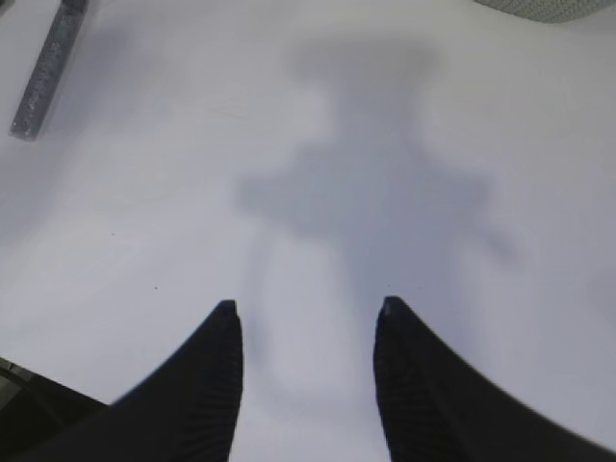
Depth of pixel <556, 244> from the viewer, in centimeters? Roughly 32.5 cm from the viewpoint.
How far off is pixel <107, 384> from whoever took this picture, in centimeters? The camera is 31.4 cm from pixel <107, 384>.
Report the depth value at pixel <319, 303>. [centimeters] Roughly 32.0 cm from the viewpoint.
I need to know which of pixel <515, 440> and pixel <223, 183> is farther from the camera. My answer is pixel <223, 183>.
So how far is pixel <515, 440> from pixel <556, 244>, in centimeters? 29.8 cm or so.
